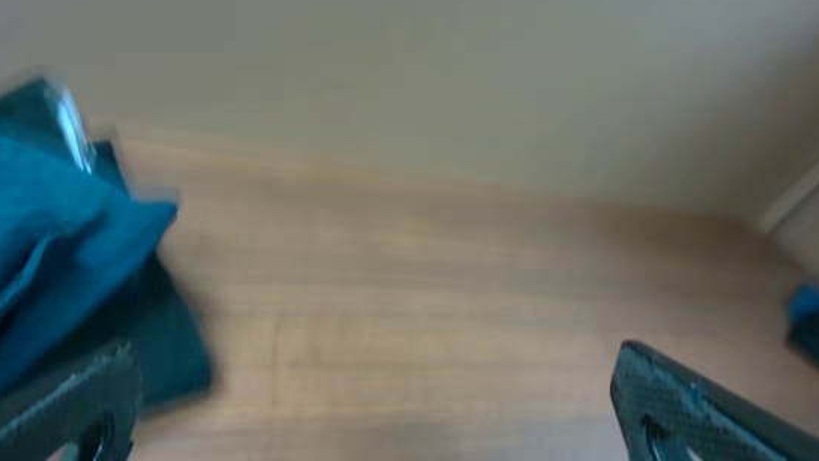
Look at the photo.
how far do I still have to push forward to be even with the garment seen at 30,236
Give it in centimetres. Digits only.
17
Should the hand be moved left or right to match up with the garment seen at 30,236?
left
